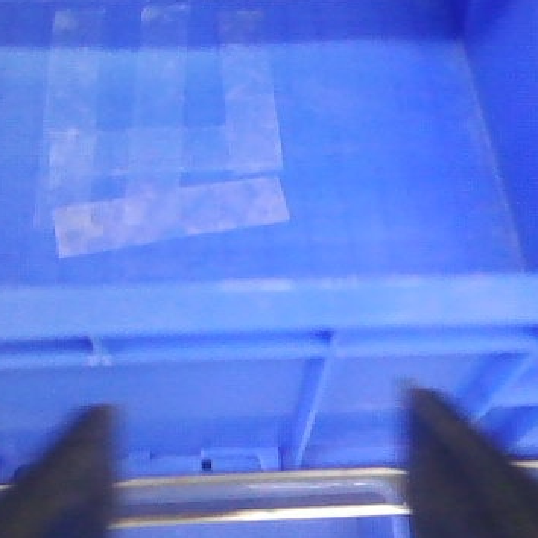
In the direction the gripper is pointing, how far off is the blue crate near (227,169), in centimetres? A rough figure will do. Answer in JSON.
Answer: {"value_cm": 32}
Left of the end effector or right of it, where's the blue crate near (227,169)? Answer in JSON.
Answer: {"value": "left"}
